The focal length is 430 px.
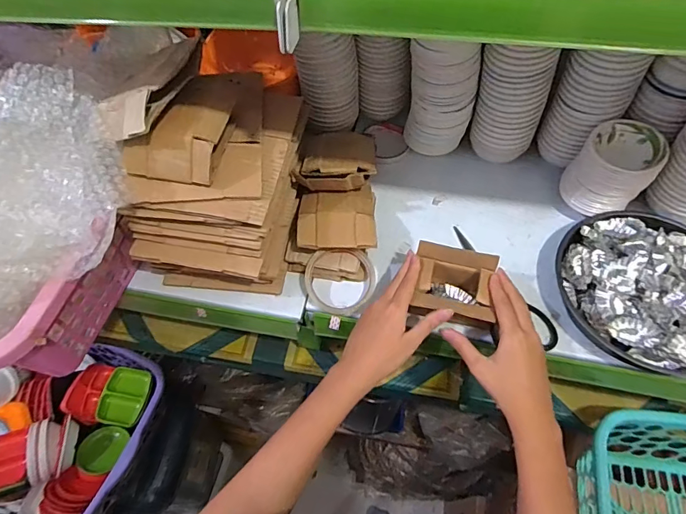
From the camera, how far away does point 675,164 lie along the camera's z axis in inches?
22.09

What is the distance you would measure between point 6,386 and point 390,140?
0.808 meters

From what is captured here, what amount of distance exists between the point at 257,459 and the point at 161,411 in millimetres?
460

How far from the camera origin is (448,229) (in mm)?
619

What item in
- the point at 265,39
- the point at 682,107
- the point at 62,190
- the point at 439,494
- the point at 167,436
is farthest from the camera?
the point at 439,494

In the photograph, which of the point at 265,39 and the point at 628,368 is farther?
the point at 265,39

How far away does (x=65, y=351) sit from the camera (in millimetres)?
501

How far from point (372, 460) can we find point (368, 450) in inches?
1.14

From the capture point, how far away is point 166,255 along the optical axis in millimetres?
513

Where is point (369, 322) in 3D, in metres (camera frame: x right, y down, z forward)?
(0.029, 0.073, 0.483)

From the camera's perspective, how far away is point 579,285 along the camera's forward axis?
1.825ft

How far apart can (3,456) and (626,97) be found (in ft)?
3.560

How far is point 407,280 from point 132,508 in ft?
2.328

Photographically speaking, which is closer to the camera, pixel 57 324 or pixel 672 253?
pixel 57 324

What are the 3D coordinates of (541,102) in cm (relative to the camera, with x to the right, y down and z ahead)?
(26.8, -20.9, 59.7)

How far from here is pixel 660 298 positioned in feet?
1.680

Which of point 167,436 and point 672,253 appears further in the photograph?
point 167,436

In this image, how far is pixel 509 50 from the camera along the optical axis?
531 millimetres

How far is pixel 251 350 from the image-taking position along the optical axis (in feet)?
2.220

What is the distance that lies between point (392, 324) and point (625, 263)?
0.993 feet

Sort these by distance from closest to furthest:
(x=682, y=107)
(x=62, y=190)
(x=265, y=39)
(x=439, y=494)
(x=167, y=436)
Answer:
1. (x=62, y=190)
2. (x=682, y=107)
3. (x=265, y=39)
4. (x=167, y=436)
5. (x=439, y=494)

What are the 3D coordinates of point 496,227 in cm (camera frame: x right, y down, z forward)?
(21.6, -4.2, 62.2)

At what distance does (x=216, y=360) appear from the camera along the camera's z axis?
0.701 metres
